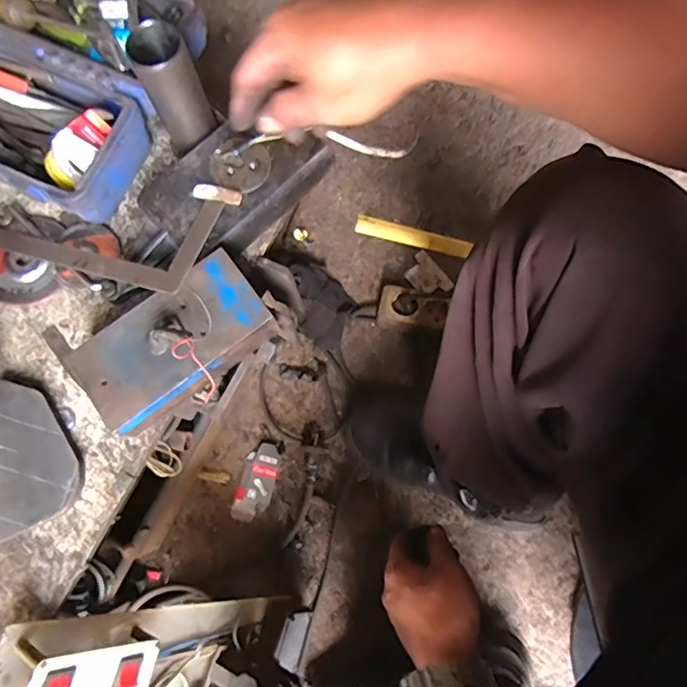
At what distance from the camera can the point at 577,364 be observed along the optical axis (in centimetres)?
33.0

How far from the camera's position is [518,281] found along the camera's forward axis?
34.8cm

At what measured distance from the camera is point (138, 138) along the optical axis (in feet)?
1.693

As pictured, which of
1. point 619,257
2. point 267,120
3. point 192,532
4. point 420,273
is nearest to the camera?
point 619,257

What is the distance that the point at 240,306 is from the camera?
46.0cm

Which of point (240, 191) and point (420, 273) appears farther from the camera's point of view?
point (420, 273)

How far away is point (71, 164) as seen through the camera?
495mm

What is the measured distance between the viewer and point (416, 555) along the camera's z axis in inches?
19.38

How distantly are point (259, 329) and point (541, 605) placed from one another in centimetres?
54.9

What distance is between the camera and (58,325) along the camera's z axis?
516mm

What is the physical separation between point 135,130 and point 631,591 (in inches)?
21.82

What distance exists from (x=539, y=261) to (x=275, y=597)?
0.569 meters

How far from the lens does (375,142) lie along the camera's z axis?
2.905 feet

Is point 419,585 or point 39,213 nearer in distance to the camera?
point 419,585

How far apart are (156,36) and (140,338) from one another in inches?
9.79

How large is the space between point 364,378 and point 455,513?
0.227m

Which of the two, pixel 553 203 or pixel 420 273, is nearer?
pixel 553 203

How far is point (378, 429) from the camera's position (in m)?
0.734

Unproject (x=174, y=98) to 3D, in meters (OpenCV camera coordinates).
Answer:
(-0.148, -0.214, 0.476)

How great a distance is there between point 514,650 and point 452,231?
0.599 metres

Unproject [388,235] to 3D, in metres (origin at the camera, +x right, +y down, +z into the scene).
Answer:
(0.058, -0.139, 0.698)

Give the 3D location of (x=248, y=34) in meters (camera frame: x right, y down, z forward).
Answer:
(-0.166, -0.536, 0.946)

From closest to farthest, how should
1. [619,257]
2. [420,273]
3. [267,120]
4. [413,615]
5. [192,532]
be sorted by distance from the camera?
[619,257], [267,120], [413,615], [192,532], [420,273]
